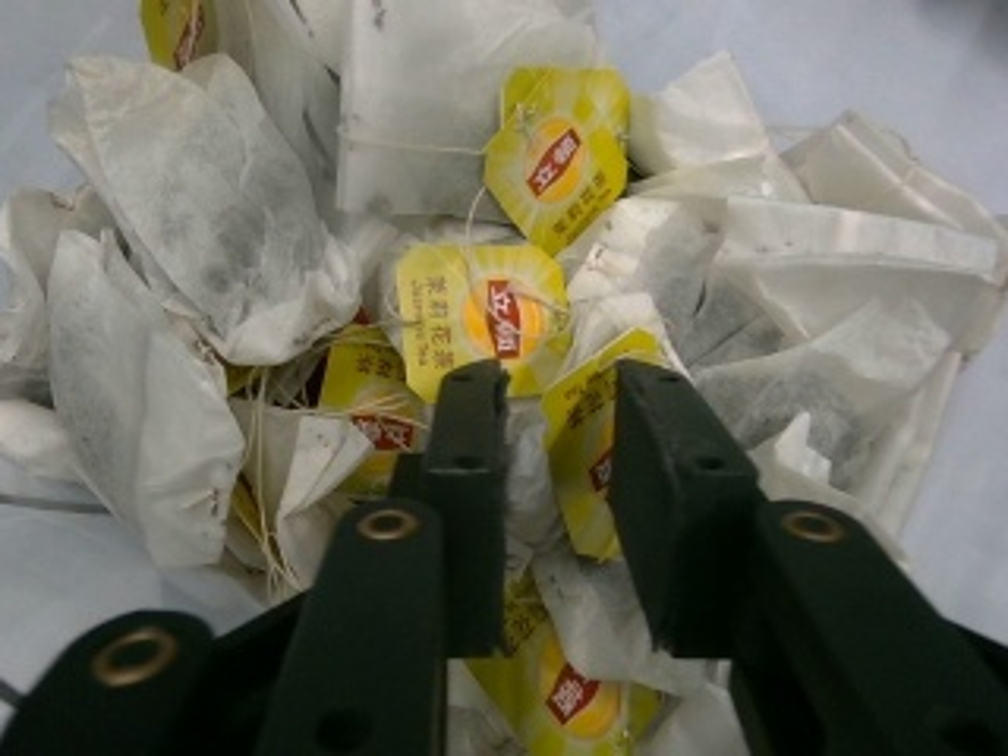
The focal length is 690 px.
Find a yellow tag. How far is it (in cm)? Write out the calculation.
Position in the image: (480, 291)
Opposite edges: (403, 325), (563, 315)
Span in pixels = sqrt((563 - 403)**2 + (325 - 315)**2) = 160 px
True span ~ 2.9 cm
Depth = focal length * true span / span in pixels = 690 * 2.9 / 160 = 12.5 cm
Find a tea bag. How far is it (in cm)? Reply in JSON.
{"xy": [137, 389], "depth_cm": 10.8}
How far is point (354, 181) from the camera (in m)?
0.113
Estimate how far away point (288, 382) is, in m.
0.116
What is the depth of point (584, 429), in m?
0.089
